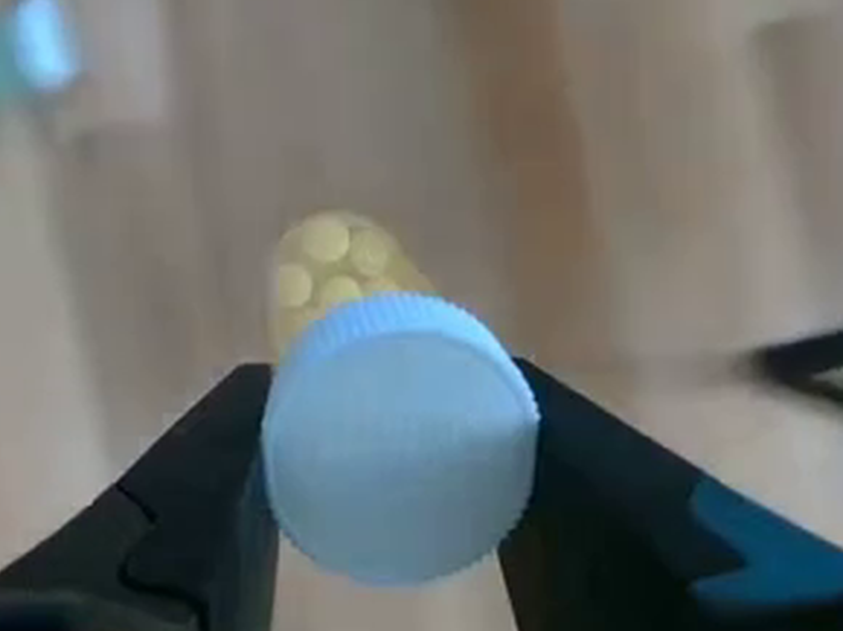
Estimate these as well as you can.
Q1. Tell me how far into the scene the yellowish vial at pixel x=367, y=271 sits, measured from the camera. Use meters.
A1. It's roughly 0.142 m from the lens.

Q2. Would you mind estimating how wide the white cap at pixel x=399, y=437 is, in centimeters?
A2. Something like 2.5 cm.

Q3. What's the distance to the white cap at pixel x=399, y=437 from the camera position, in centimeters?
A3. 8.5 cm, roughly.

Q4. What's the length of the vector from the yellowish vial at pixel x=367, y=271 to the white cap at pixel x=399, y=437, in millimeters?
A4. About 59 mm.

